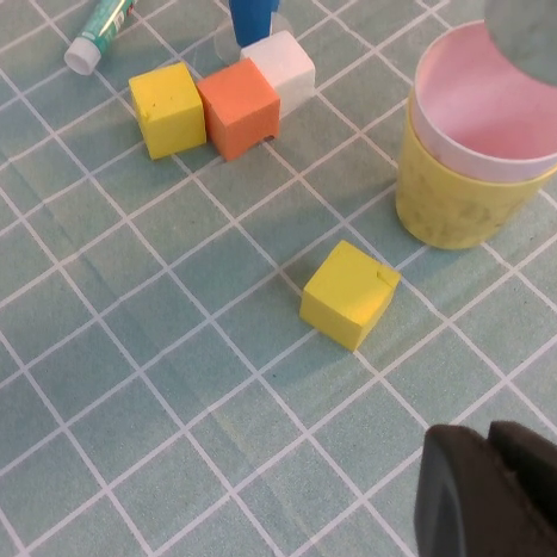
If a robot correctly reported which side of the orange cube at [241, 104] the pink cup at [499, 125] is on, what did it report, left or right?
Right

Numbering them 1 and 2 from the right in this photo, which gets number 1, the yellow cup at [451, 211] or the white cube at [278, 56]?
The yellow cup

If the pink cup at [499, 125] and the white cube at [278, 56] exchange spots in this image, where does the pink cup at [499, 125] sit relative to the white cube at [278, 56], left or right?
Left

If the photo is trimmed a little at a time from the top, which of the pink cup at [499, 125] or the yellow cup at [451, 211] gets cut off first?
The pink cup

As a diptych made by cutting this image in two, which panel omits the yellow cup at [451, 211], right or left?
Left

